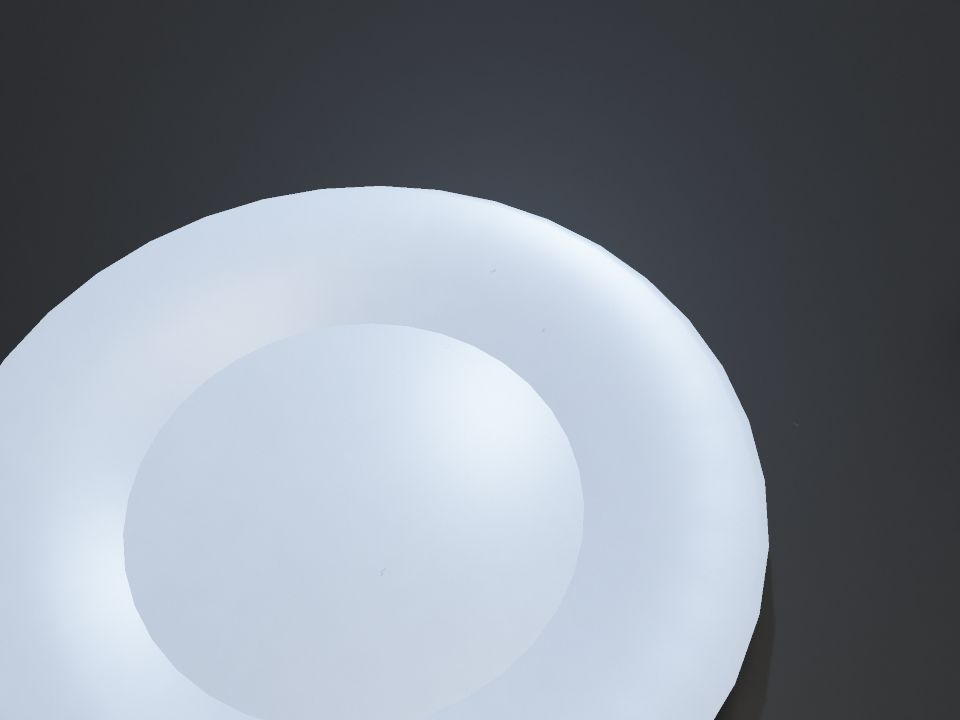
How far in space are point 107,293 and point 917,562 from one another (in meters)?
0.261

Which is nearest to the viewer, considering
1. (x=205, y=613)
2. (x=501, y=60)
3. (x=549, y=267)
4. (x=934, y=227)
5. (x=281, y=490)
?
(x=205, y=613)

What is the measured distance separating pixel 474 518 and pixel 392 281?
9.1 centimetres

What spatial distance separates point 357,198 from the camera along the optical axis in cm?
37.1

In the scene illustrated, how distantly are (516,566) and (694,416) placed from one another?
0.228 feet

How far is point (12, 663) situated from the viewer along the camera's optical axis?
0.276 metres

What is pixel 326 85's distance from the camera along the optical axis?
43.6 centimetres

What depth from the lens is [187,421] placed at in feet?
1.092

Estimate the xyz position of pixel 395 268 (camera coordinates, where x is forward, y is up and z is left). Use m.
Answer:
(0.362, 0.031, 0.028)

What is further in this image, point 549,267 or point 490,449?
point 549,267

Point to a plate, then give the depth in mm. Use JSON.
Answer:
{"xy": [373, 478], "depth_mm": 320}

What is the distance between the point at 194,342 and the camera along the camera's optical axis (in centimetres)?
34.6

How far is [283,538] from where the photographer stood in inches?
12.15

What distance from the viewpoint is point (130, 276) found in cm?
35.1

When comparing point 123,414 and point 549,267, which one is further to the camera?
point 549,267

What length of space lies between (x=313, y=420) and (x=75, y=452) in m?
0.071

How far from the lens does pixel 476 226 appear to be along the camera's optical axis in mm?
365

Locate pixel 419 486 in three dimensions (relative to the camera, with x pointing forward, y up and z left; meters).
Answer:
(0.319, -0.038, 0.018)
